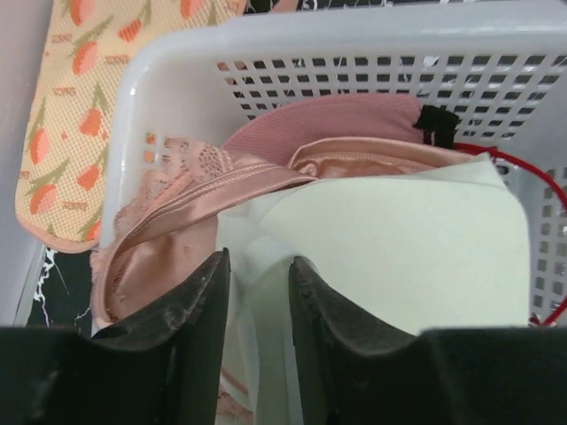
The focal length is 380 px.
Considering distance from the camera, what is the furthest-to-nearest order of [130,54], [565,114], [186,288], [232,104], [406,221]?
1. [130,54]
2. [232,104]
3. [565,114]
4. [406,221]
5. [186,288]

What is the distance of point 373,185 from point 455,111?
3.09 inches

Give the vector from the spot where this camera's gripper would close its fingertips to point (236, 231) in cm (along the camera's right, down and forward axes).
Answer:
(-1.0, -1.2, 1.3)

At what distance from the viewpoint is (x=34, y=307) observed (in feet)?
1.12

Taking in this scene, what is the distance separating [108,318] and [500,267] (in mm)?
175

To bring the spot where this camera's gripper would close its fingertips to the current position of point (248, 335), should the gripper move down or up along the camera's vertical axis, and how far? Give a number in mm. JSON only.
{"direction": "down", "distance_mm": 27}

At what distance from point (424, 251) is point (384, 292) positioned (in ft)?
0.08

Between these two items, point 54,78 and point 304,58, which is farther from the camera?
point 54,78

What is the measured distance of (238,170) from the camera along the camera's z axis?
181 mm

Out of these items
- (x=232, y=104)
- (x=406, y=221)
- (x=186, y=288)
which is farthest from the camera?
(x=232, y=104)

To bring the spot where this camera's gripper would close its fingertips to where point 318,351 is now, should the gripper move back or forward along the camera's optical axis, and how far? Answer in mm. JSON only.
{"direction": "back", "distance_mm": 86}

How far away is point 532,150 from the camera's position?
22.3cm

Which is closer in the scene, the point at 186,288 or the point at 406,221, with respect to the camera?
the point at 186,288

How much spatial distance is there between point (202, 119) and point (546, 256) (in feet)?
0.69

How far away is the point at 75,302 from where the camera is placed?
0.33 m

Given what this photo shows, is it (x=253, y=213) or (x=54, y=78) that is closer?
(x=253, y=213)

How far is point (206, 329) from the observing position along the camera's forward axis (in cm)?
8.9

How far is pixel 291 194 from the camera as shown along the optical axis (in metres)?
0.17

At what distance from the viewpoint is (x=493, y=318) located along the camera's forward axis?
0.16 m

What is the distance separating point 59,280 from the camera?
1.097ft

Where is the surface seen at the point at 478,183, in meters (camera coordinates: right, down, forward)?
(0.088, -0.013, 0.177)

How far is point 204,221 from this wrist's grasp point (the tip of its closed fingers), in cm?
4.4

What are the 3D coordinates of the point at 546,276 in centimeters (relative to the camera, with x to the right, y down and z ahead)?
(14.0, 3.4, 21.0)

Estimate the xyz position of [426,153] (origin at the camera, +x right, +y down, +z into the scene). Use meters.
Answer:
(0.073, -0.030, 0.200)

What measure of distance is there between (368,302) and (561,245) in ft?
0.38

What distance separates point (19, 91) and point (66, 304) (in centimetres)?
19.1

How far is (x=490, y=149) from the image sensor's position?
0.20 meters
